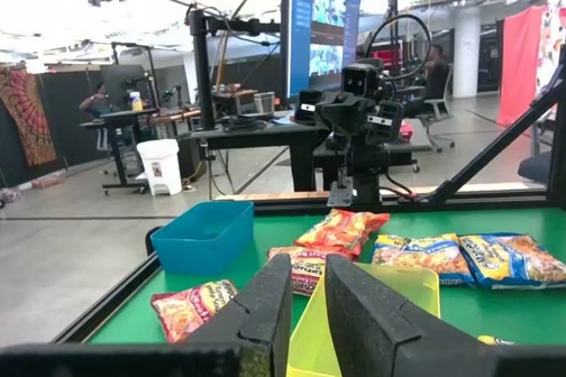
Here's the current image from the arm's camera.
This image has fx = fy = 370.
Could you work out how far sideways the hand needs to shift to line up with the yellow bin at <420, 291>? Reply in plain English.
With respect to the gripper tips, the lateral displacement of the yellow bin at <420, 291> is 0.156 m right.
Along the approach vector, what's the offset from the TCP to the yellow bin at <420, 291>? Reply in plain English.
Depth-wise, along the approach, the yellow bin at <420, 291> lies in front of the fingers by 0.263 m.
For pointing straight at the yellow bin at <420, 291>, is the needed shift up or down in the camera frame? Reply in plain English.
In the camera picture, the vertical way to aim at the yellow bin at <420, 291> is down.
